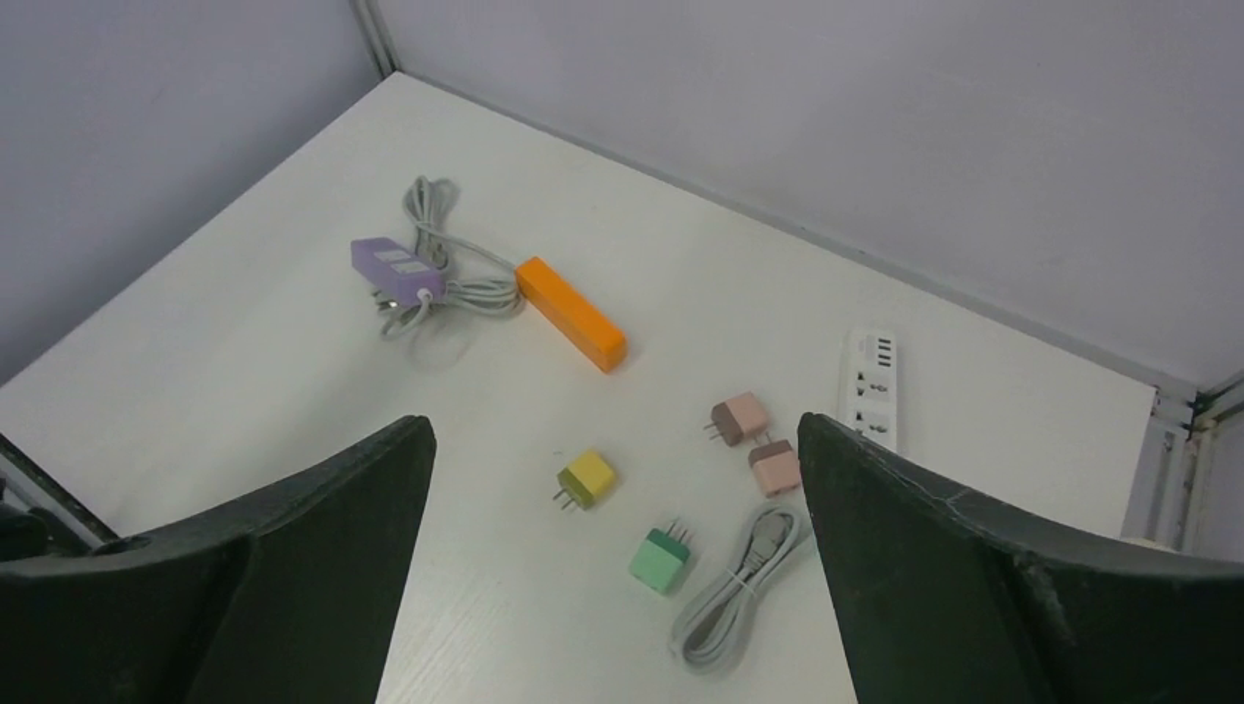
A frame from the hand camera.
If you extend the line from the purple power strip through the yellow plug beyond the yellow plug, does it keep heading left or right horizontally?
A) left B) right
B)
Does nudging the yellow plug toward the left edge of the picture mean closing in on the purple power strip sideways?
A) yes B) no
A)
In a top-to-bottom list of what's in the photo, would the yellow plug be placed after the purple power strip?
A) yes B) no
A)
If you read the image row by row starting at the top edge, which of the yellow plug or the purple power strip comes up first?
A) the yellow plug B) the purple power strip
B)
